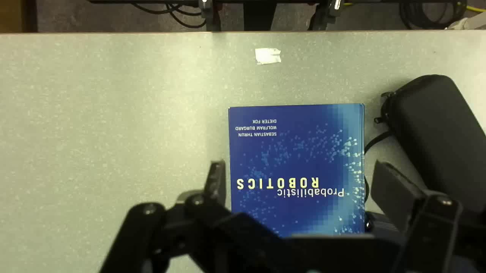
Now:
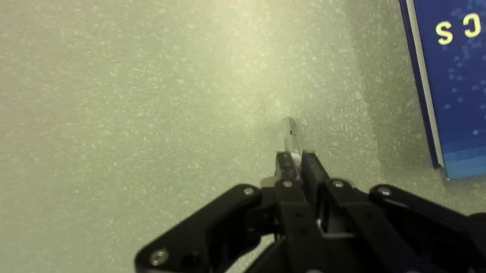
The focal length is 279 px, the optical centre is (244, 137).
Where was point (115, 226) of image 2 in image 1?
[27, 252]
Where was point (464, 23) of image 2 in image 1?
[248, 182]
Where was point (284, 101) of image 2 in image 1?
[165, 192]
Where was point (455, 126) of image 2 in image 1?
hidden
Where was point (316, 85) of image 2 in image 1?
[184, 188]
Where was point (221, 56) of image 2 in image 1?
[134, 158]
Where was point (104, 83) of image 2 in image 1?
[50, 153]
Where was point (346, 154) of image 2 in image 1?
hidden
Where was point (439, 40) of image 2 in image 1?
[238, 186]
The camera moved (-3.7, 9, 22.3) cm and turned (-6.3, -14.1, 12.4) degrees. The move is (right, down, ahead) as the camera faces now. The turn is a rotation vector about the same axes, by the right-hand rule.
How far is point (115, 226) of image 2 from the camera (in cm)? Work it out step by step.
In image 1: (27, 252)
Lens distortion: small
With the camera's turn undone = (27, 252) rotated by (6.3, 14.1, -12.4) degrees = (147, 235)
Disparity in x = 147 - 115 = 32 px
Pixels from centre = 147 - 244 = -97 px
Depth = (focal length * move right - pixels from centre * move ahead) / disparity = (279 * (-3.7) - (-97) * 22.3) / 32 = (-1032.3 - (-2163.1)) / 32 = 1130.8 / 32 = 35.3 cm
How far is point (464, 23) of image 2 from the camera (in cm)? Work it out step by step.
In image 1: (248, 182)
Lens distortion: small
With the camera's turn undone = (248, 182) rotated by (6.3, 14.1, -12.4) degrees = (324, 143)
Disparity in x = 324 - 464 = -140 px
Pixels from centre = 324 - 244 = 80 px
Depth = (focal length * move right - pixels from centre * move ahead) / disparity = (279 * (-3.7) - 80 * 22.3) / (-140) = (-1032.3 - 1784) / (-140) = -2816.3 / (-140) = 20.1 cm
